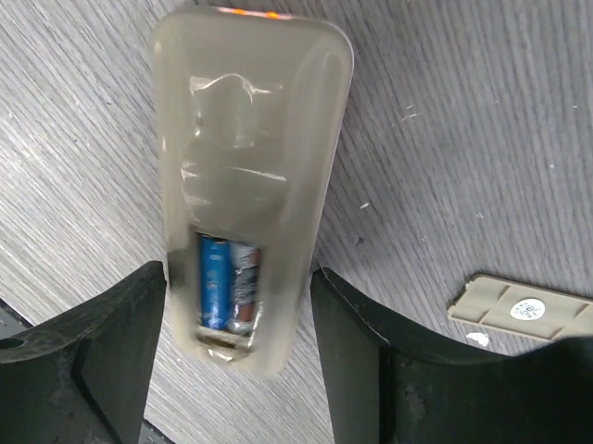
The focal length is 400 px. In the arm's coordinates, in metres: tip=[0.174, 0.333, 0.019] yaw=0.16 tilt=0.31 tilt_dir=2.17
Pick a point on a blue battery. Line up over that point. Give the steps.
Blue battery: pixel (213, 282)
Where the gripper would land: (236, 268)
Gap right in the image ≈ -0.005 m
Gap up in the image ≈ 0.007 m, ignoring height (the point only appears below the landing spot because of the viewpoint)
Image right, in the arm's axes = (cos(yaw), sin(yaw)) = (cos(0.16), sin(0.16)) = (0.987, 0.159)
Image up, in the arm's axes = (-sin(yaw), cos(yaw)) = (-0.159, 0.987)
Move = gap right × image right + gap up × image up = -0.005 × (0.987, 0.159) + 0.007 × (-0.159, 0.987) = (-0.006, 0.006) m
Target = tip + move = (0.174, 0.333) + (-0.006, 0.006) = (0.168, 0.339) m
Distance to move = √((-0.006)² + 0.006²) = 0.008 m
Lined up before the move (within 0.02 m)? 0.008 < 0.02, so yes
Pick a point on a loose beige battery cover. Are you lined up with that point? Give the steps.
Loose beige battery cover: pixel (536, 310)
Where the gripper would land: (236, 268)
Gap right in the image ≈ 0.112 m
Gap up in the image ≈ -0.012 m
Image right, in the arm's axes = (cos(yaw), sin(yaw)) = (cos(0.16), sin(0.16)) = (0.987, 0.159)
Image up, in the arm's axes = (-sin(yaw), cos(yaw)) = (-0.159, 0.987)
Move = gap right × image right + gap up × image up = 0.112 × (0.987, 0.159) + (-0.012) × (-0.159, 0.987) = (0.112, 0.006) m
Target = tip + move = (0.174, 0.333) + (0.112, 0.006) = (0.286, 0.339) m
Distance to move = √(0.112² + 0.006²) = 0.112 m
Lined up (within 0.02 m)? 0.112 ≥ 0.02, so no
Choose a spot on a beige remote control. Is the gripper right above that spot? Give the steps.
Beige remote control: pixel (253, 139)
Where the gripper would land: (236, 268)
Gap right in the image ≈ 0.007 m
Gap up in the image ≈ 0.059 m
Image right, in the arm's axes = (cos(yaw), sin(yaw)) = (cos(0.16), sin(0.16)) = (0.987, 0.159)
Image up, in the arm's axes = (-sin(yaw), cos(yaw)) = (-0.159, 0.987)
Move = gap right × image right + gap up × image up = 0.007 × (0.987, 0.159) + 0.059 × (-0.159, 0.987) = (-0.002, 0.059) m
Target = tip + move = (0.174, 0.333) + (-0.002, 0.059) = (0.172, 0.392) m
Distance to move = √((-0.002)² + 0.059²) = 0.059 m
Lined up (within 0.02 m)? 0.059 ≥ 0.02, so no
